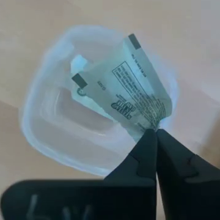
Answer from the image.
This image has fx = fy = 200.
Q: Work out which of the spot at pixel (x=167, y=141) and the spot at pixel (x=15, y=128) is closer to the camera. Format: JSON
A: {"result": "spot at pixel (x=167, y=141)"}
Q: Do you think the spot at pixel (x=124, y=162) or the spot at pixel (x=109, y=160) is closer to the camera? Format: JSON
A: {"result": "spot at pixel (x=124, y=162)"}
Q: In this picture, how far from the camera is the spot at pixel (x=215, y=10) in cm? No need to be exact. Format: JSON
A: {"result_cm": 19}
Q: If I'm looking through this camera, how far away is the spot at pixel (x=162, y=58) in cm? No need to be exact. Format: JSON
A: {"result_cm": 19}
Q: Not the pixel distance, the real one: how far is the spot at pixel (x=167, y=141) from the spot at pixel (x=162, y=58) in cm? No need to be exact. Format: JSON
A: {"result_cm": 12}
